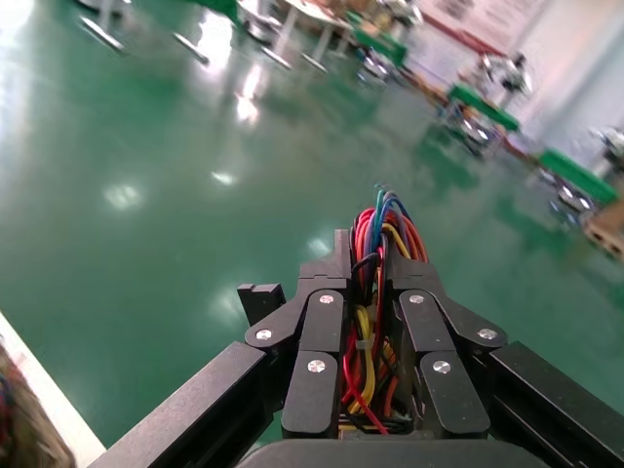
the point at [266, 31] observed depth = 5.61m.
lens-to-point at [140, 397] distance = 1.36m.
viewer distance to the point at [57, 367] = 1.34m.
